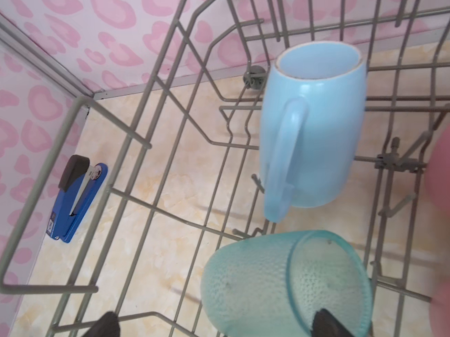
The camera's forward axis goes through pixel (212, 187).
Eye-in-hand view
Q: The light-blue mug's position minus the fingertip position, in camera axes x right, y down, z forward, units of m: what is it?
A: (0.065, -0.107, 0.052)
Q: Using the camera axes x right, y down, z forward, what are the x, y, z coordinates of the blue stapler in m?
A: (-0.237, -0.026, 0.420)
